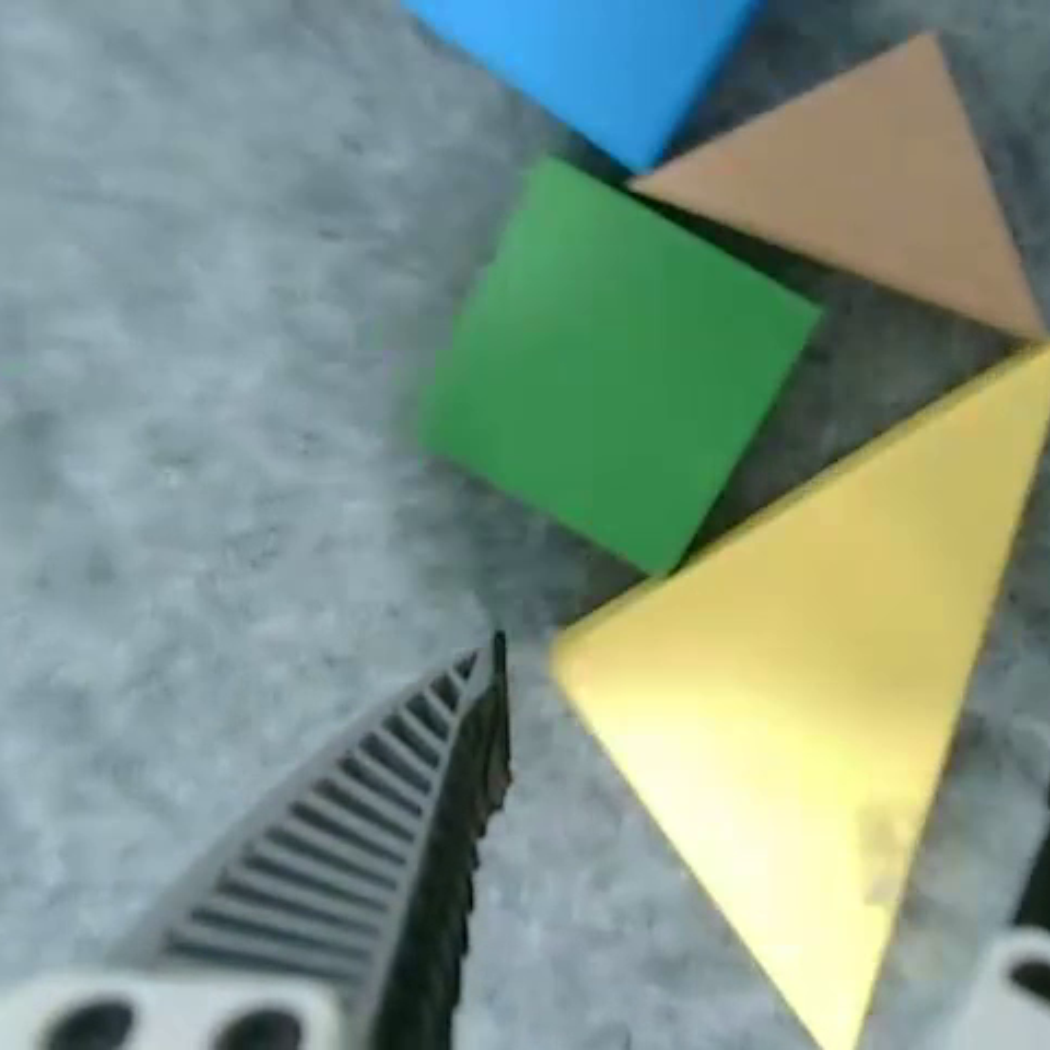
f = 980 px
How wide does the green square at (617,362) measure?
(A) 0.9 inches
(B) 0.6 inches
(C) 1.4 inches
(C)
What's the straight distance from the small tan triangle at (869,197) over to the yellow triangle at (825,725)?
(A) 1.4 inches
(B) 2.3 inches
(B)
